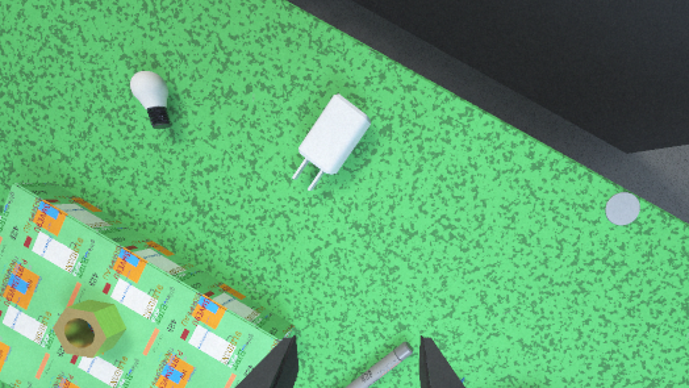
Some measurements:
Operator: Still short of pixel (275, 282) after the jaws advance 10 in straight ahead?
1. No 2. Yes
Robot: 1.
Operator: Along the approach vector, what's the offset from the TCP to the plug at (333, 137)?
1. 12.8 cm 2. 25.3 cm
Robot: 1.
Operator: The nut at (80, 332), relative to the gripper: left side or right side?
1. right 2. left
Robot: 2.
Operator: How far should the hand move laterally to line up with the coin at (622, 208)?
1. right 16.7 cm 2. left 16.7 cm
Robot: 1.
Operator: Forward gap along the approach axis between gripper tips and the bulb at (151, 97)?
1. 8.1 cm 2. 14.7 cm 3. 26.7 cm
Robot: 2.
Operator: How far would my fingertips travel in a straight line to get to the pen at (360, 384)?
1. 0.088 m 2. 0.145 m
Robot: 2.
